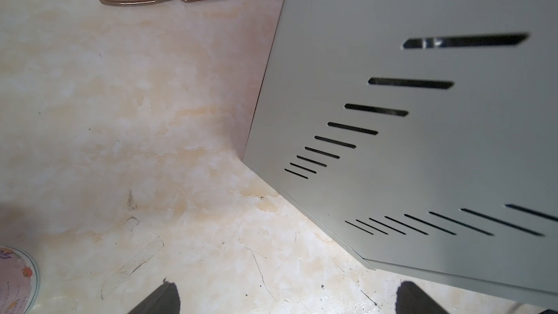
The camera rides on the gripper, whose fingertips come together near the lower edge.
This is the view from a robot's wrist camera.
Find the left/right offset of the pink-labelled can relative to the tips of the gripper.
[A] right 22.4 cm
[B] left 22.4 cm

[B] left 22.4 cm

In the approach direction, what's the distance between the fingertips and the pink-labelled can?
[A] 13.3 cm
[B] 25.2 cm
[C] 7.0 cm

[C] 7.0 cm

